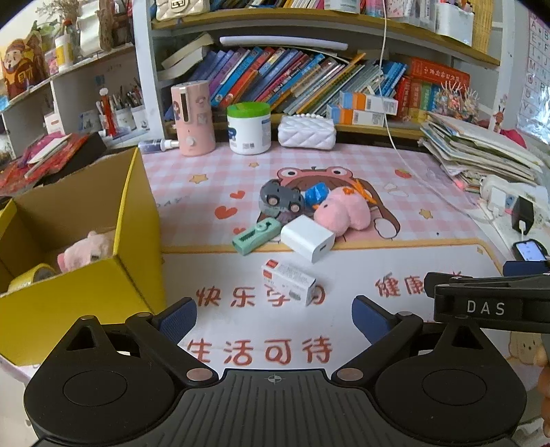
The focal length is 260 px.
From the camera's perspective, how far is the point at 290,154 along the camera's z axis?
1.734 ft

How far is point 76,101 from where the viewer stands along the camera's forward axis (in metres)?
0.614

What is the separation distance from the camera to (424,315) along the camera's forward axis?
23.9 cm

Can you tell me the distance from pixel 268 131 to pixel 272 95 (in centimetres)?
16.5

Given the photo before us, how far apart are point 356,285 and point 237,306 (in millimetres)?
132

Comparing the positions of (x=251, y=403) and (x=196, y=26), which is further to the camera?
(x=196, y=26)

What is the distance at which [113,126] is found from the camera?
55.0 centimetres

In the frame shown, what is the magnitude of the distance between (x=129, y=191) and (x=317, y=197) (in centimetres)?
23.8

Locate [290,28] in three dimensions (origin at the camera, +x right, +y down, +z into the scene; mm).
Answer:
(38, -541, 499)

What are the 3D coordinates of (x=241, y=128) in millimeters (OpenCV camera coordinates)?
(-71, -221, 484)

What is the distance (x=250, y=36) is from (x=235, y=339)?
0.609m

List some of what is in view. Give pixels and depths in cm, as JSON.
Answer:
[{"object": "desk mat", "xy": [395, 261], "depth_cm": 29.9}, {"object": "fuzzy pink plush toy", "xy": [342, 210], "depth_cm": 31.2}, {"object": "small rectangular carton", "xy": [288, 281], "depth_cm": 24.6}, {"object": "yellow cardboard box", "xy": [86, 285], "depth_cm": 14.5}, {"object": "mint-green plastic correction tape", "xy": [256, 236], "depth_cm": 31.2}]

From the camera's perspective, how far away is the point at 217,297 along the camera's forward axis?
0.264 m

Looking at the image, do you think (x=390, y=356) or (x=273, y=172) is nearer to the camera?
(x=390, y=356)

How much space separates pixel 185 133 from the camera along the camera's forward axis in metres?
0.499

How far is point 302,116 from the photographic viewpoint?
0.551 m

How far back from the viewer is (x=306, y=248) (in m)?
0.288
